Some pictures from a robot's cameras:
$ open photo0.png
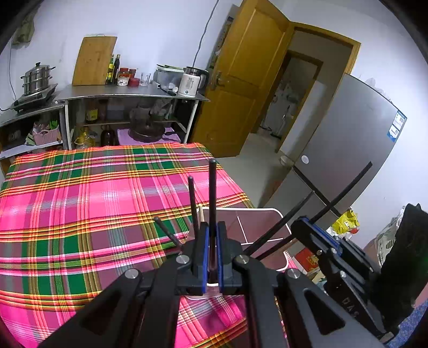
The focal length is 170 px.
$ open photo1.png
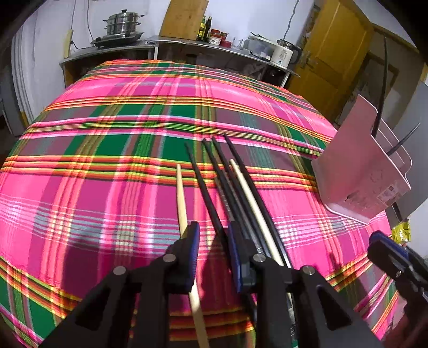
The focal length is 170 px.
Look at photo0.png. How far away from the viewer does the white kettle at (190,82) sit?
108.0 cm
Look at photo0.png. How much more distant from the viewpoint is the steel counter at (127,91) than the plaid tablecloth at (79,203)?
66.4 cm
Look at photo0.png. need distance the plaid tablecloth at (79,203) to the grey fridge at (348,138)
118.7 cm
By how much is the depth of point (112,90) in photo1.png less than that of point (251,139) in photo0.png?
273.6 cm
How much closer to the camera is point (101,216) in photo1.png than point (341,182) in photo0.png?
66.5 cm
